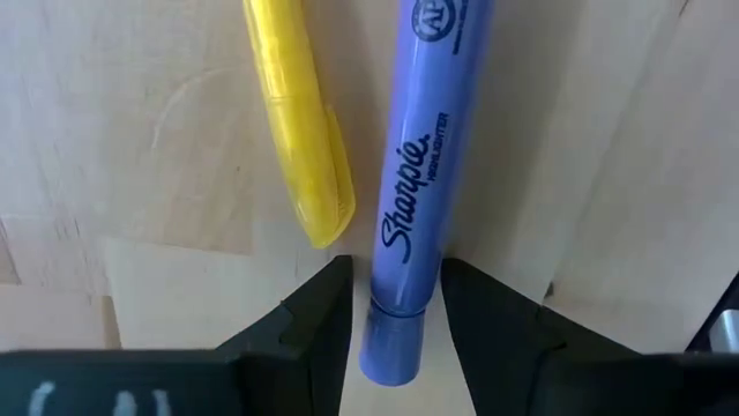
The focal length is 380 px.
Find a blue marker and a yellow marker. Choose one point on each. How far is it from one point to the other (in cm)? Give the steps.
Blue marker: pixel (412, 198), depth ≈ 8.1 cm
Yellow marker: pixel (298, 116), depth ≈ 8.0 cm
Gap across the image ≈ 3.0 cm
Depth gap = 8.1 - 8.0 = 0.1 cm
Straight-line distance = sqrt(gap across the image^2 + depth gap^2) = sqrt(3.0^2 + 0.1^2) = 3.0 cm
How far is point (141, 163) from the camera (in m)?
0.093
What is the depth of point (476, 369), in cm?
8.4
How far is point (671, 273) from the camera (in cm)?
10.5
